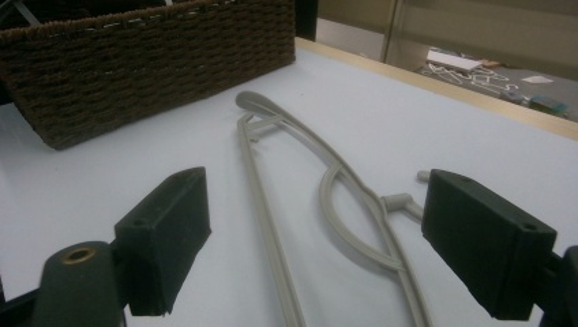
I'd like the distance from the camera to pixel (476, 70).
The depth is 207 cm.
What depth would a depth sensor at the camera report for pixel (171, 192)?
It's about 8 cm away.
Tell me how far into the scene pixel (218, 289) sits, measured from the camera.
21 cm.
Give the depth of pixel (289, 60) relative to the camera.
Close to 51 cm.
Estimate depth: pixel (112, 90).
34 cm or so.
